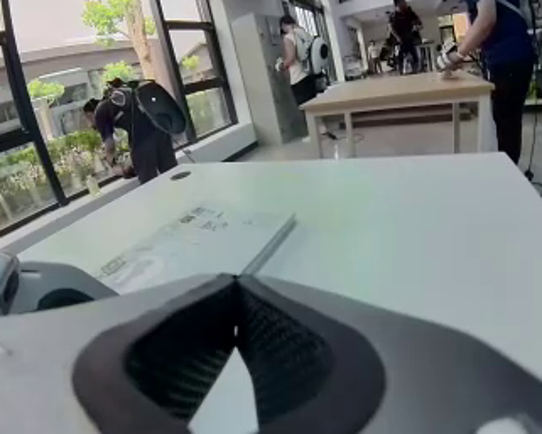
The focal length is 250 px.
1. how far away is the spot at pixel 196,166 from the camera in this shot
around 27 in
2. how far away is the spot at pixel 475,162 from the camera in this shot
around 15 in
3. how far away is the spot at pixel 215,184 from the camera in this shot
around 22 in
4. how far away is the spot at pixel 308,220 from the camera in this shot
around 14 in
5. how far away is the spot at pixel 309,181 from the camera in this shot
around 18 in
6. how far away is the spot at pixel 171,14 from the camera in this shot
around 94 in
